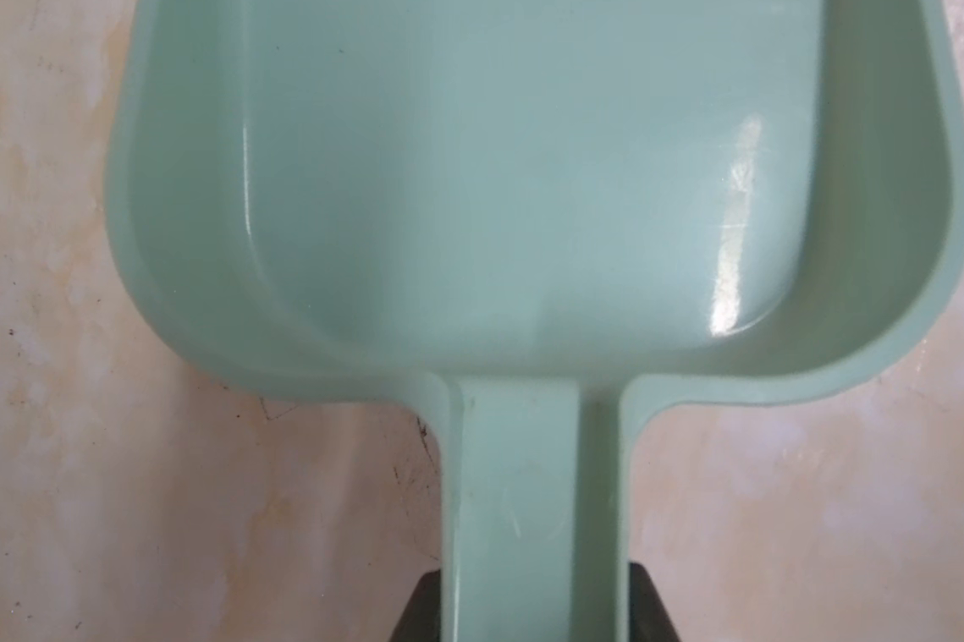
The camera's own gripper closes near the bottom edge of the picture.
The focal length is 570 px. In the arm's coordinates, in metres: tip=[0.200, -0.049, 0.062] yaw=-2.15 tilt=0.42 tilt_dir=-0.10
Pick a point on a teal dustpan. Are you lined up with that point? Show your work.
Teal dustpan: pixel (540, 160)
Where the gripper would land: (516, 612)
Error right in the image ≈ -0.003 m
Error up in the image ≈ 0.074 m
Image right, in the arm's axes = (cos(yaw), sin(yaw)) = (cos(-2.15), sin(-2.15)) = (-0.547, -0.837)
Image up, in the arm's axes = (-sin(yaw), cos(yaw)) = (0.837, -0.547)
Move = error right * image right + error up * image up = -0.003 * (-0.547, -0.837) + 0.074 * (0.837, -0.547) = (0.064, -0.038) m
Target = tip + move = (0.200, -0.049) + (0.064, -0.038) = (0.264, -0.087) m
Length of the move = sqrt(0.064^2 + (-0.038)^2) = 0.074 m
Lined up (within 0.02 m)? 0.074 >= 0.02, so no
